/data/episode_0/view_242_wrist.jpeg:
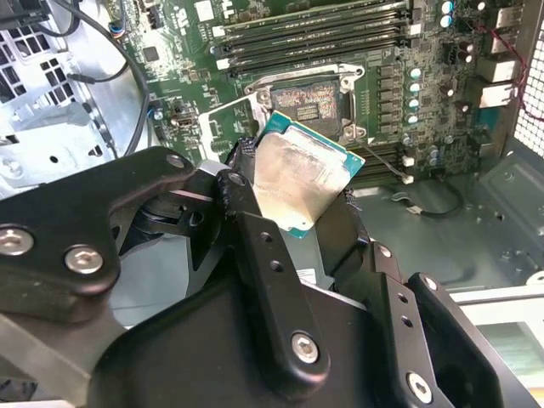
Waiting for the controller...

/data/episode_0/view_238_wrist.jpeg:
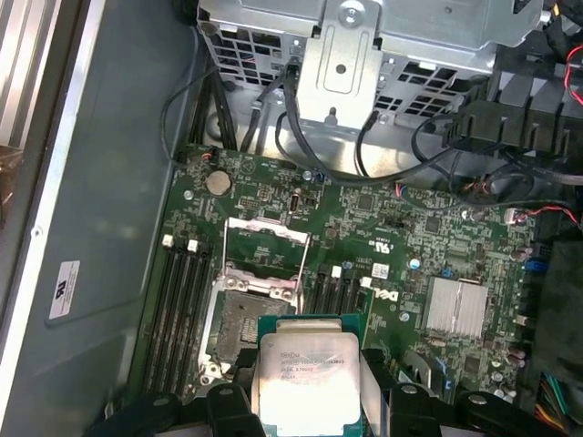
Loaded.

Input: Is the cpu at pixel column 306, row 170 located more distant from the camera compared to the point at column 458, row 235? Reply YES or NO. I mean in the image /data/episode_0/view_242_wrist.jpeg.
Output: NO
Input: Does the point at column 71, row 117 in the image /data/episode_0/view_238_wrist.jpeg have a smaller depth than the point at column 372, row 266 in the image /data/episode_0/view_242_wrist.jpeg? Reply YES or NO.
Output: NO
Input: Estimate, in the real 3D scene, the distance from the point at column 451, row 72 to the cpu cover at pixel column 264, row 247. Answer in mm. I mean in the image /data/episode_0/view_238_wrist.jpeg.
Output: approx. 185 mm
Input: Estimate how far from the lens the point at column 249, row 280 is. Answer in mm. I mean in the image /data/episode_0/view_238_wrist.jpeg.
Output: approx. 289 mm
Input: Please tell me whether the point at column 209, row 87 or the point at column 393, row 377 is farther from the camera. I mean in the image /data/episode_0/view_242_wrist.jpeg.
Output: the point at column 209, row 87
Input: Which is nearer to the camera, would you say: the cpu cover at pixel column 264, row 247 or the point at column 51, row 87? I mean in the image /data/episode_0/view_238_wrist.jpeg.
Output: the point at column 51, row 87
